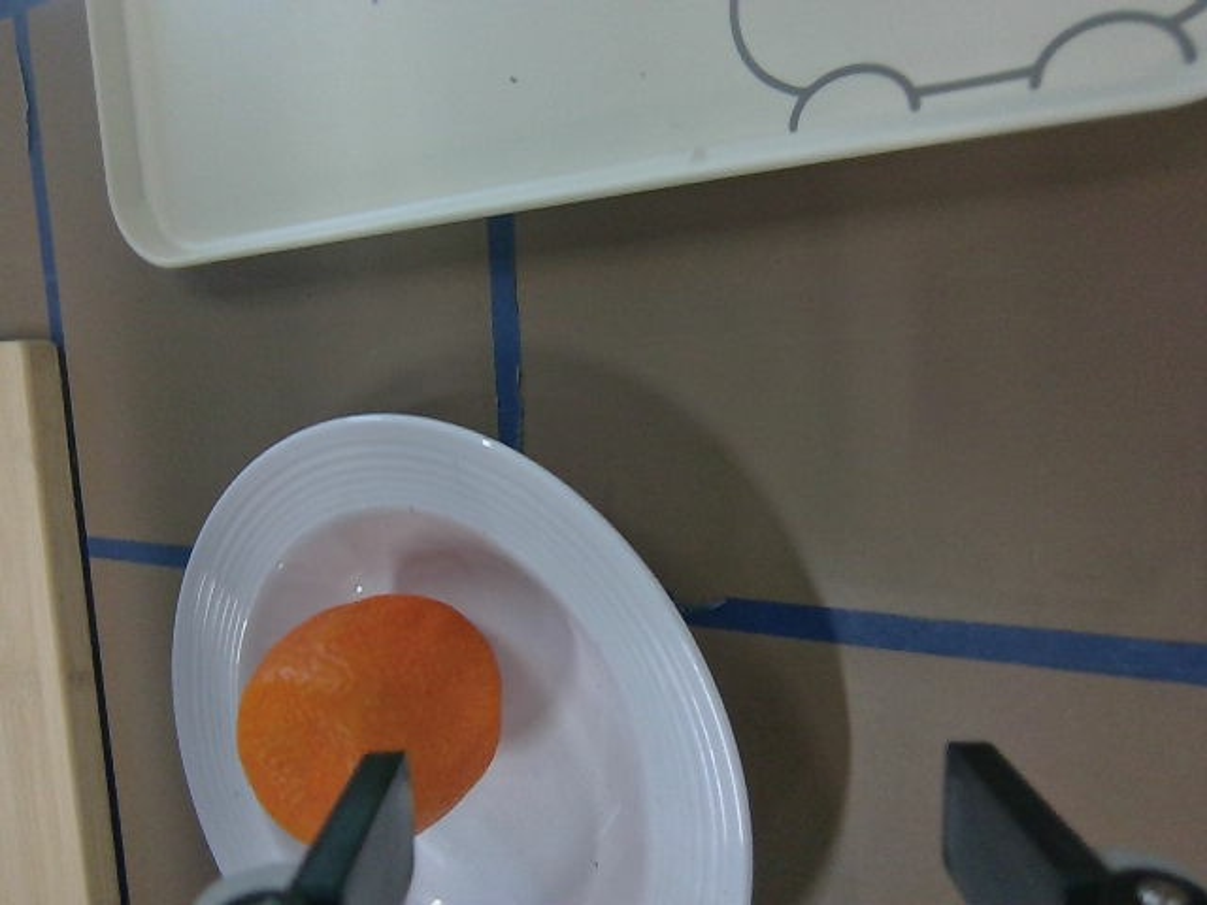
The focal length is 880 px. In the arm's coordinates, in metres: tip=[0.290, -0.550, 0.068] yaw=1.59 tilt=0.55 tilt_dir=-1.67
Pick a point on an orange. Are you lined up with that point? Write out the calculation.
Orange: at (391, 670)
Where the gripper would land: (815, 657)
Gap right in the image ≈ -0.095 m
Gap up in the image ≈ -0.001 m
Image right, in the arm's axes = (cos(yaw), sin(yaw)) = (cos(1.59), sin(1.59)) = (-0.019, 1.000)
Image up, in the arm's axes = (-sin(yaw), cos(yaw)) = (-1.000, -0.019)
Move = gap right × image right + gap up × image up = -0.095 × (-0.019, 1.000) + (-0.001) × (-1.000, -0.019) = (0.003, -0.095) m
New position = tip + move = (0.290, -0.550) + (0.003, -0.095) = (0.293, -0.645) m
Distance to move = √(0.003² + (-0.095)²) = 0.095 m
Lined up (within 0.02 m)? 0.095 ≥ 0.02, so no
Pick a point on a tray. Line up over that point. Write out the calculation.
Tray: at (270, 123)
Where the gripper would land: (815, 657)
Gap right in the image ≈ -0.189 m
Gap up in the image ≈ 0.169 m
Image right, in the arm's axes = (cos(yaw), sin(yaw)) = (cos(1.59), sin(1.59)) = (-0.019, 1.000)
Image up, in the arm's axes = (-sin(yaw), cos(yaw)) = (-1.000, -0.019)
Move = gap right × image right + gap up × image up = -0.189 × (-0.019, 1.000) + 0.169 × (-1.000, -0.019) = (-0.165, -0.192) m
New position = tip + move = (0.290, -0.550) + (-0.165, -0.192) = (0.125, -0.742) m
Distance to move = √((-0.165)² + (-0.192)²) = 0.253 m
Already lined up (within 0.02 m)? 0.253 ≥ 0.02, so no
